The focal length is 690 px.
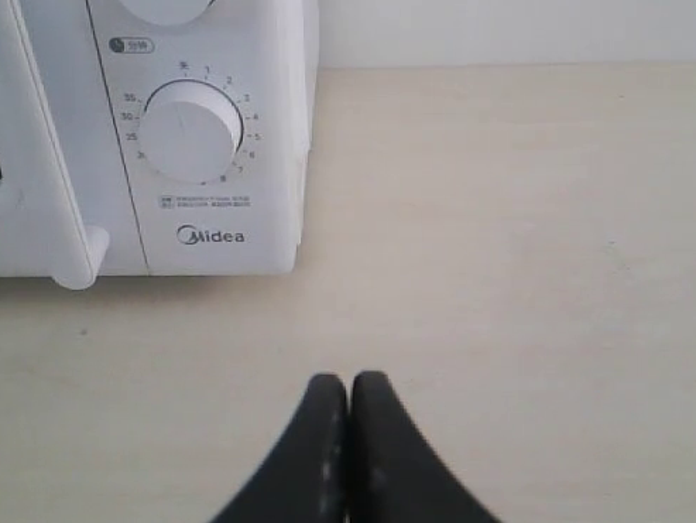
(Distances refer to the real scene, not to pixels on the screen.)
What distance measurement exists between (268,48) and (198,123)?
46mm

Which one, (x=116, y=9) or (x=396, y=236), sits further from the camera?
(x=396, y=236)

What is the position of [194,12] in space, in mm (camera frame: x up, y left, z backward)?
(101, 62, -279)

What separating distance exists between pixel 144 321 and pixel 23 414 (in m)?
0.075

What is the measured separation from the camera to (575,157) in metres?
0.512

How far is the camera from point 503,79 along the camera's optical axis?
0.628 m

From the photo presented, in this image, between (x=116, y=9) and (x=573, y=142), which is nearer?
(x=116, y=9)

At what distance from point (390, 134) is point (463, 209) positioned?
0.117 meters

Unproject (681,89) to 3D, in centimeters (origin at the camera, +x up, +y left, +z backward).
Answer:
(14.9, -28.9, -60.3)

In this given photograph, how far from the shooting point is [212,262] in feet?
1.239

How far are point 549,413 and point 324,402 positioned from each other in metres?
0.247

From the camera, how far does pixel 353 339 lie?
366 mm

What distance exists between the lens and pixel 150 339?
0.370 m

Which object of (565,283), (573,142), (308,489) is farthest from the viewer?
(573,142)

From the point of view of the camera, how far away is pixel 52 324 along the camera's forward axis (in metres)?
0.382

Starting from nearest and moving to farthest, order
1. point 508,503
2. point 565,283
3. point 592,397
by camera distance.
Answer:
point 508,503 → point 592,397 → point 565,283

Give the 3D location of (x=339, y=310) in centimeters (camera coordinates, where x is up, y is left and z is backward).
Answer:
(-2.7, 0.5, -38.4)

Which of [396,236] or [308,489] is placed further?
[396,236]

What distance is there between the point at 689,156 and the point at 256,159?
1.127 ft

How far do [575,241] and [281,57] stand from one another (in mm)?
222

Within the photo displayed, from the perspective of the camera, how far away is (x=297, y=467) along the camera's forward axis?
8.6cm

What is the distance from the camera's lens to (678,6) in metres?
0.611

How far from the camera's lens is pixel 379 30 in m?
0.627
